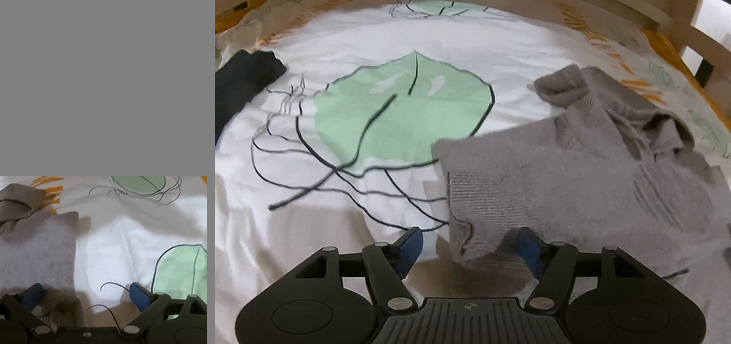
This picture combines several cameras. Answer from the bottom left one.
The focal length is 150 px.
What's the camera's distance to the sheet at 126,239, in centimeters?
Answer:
18.0 centimeters from the camera.
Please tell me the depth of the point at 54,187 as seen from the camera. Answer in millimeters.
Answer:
Somewhere near 288 millimeters.
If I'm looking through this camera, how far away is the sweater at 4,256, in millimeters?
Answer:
Around 167 millimeters.
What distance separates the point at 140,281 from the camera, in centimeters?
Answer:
I'd estimate 14.4 centimeters.
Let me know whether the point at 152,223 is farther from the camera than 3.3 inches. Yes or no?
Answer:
Yes
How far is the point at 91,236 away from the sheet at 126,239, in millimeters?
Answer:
Around 45 millimeters, point to point.
